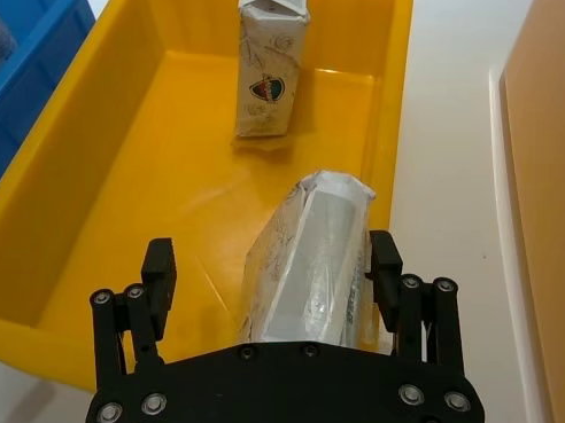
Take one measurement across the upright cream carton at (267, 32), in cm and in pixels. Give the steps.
Real size ≈ 3.1 cm
Opposite edges: (240, 32), (305, 34)
Size in pixels = √((305 − 240)² + (34 − 32)²) = 65 px
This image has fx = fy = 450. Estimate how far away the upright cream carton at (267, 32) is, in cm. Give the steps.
Depth = focal length × real size ÷ size in pixels = 450 × 3.1 ÷ 65 = 21.5 cm
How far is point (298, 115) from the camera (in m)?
0.304
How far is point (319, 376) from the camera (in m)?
0.109
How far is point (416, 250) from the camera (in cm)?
25.8
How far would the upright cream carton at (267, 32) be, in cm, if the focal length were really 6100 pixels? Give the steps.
Depth = focal length × real size ÷ size in pixels = 6100 × 3.1 ÷ 65 = 290.9 cm
